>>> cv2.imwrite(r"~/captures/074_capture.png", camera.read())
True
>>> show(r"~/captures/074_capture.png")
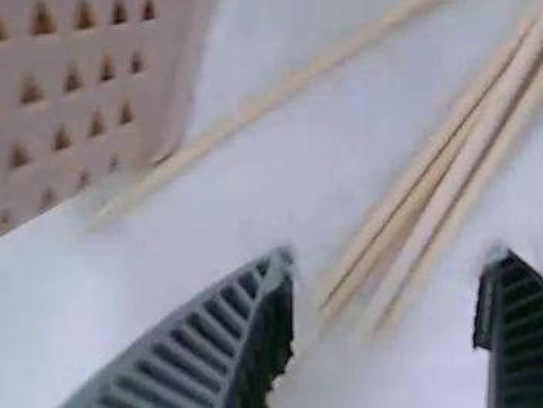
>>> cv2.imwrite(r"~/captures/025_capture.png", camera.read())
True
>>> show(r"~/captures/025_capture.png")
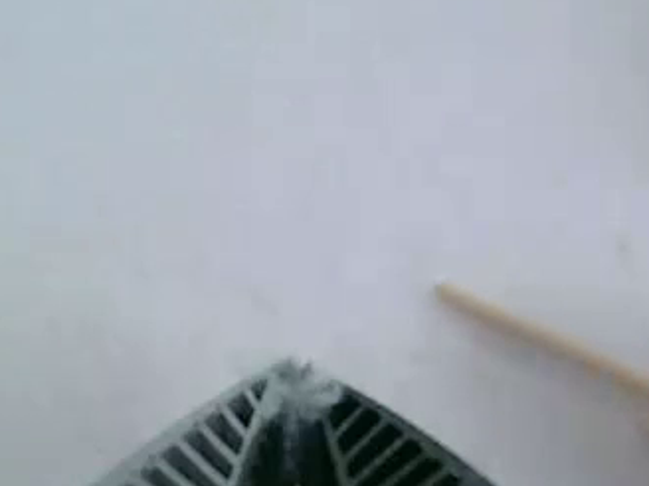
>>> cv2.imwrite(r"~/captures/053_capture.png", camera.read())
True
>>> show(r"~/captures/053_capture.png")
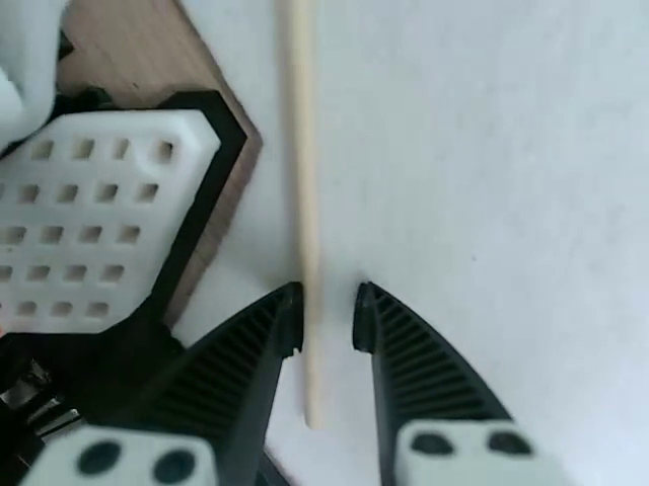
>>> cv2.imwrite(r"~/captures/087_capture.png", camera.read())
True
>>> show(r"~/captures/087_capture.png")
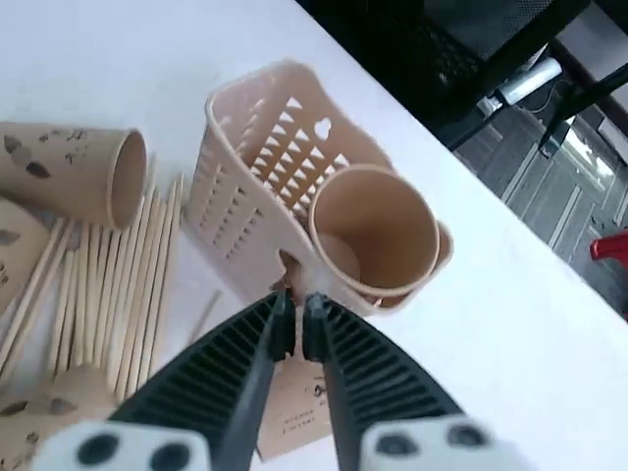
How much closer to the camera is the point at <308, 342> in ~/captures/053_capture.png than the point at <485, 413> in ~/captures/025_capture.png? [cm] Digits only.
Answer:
8.6
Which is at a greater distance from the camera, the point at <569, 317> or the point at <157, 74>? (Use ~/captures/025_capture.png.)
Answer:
point at <157, 74>
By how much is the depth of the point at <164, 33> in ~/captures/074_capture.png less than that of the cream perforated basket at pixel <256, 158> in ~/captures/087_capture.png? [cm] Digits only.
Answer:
15.2
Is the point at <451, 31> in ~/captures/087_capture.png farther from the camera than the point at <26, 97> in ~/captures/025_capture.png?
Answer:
yep
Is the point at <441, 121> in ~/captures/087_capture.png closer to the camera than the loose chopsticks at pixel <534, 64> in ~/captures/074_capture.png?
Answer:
nope
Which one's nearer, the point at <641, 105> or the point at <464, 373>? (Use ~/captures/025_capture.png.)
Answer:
point at <464, 373>
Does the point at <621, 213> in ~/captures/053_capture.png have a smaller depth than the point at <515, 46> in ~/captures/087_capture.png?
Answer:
yep
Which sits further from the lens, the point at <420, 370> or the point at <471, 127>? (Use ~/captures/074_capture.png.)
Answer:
point at <420, 370>
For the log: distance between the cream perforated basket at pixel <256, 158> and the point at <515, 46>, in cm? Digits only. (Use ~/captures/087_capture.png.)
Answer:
42.4
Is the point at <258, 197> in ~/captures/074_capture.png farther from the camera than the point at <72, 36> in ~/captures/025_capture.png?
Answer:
nope
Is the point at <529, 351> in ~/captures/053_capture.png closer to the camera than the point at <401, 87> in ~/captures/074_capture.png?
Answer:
yep
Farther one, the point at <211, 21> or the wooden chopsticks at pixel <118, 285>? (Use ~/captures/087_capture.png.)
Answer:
point at <211, 21>
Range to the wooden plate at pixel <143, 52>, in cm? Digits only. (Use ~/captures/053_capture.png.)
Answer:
11.1
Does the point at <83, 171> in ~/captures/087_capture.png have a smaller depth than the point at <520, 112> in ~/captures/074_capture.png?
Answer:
nope
